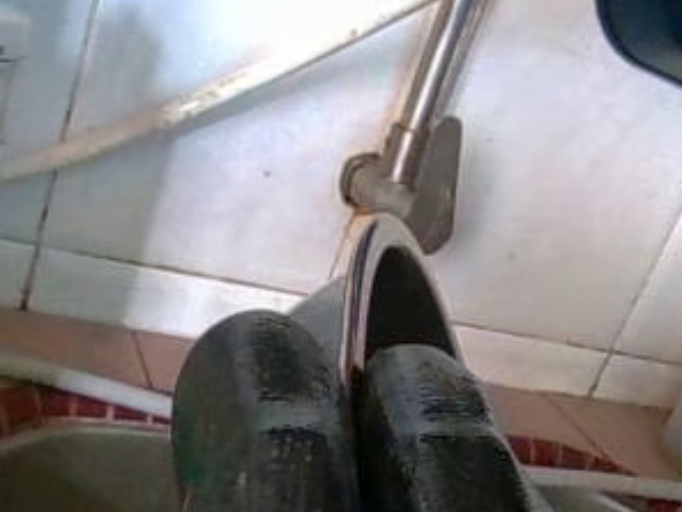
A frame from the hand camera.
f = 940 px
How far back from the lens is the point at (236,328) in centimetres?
about 9.6cm
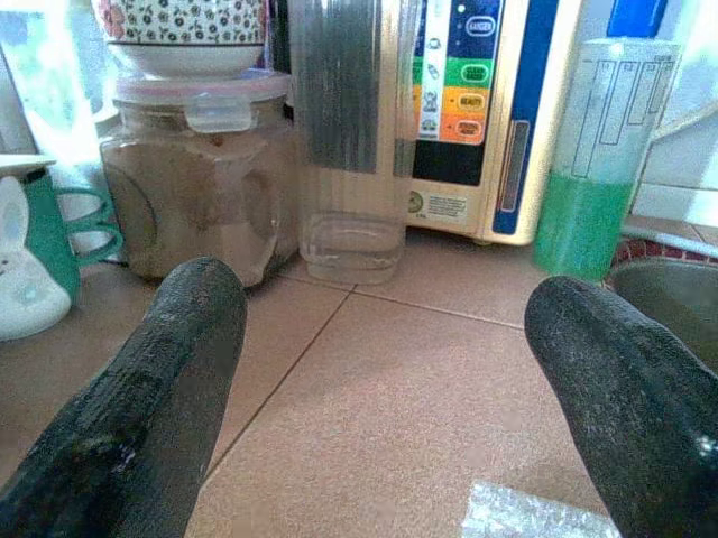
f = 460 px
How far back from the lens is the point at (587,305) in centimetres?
about 8.7cm
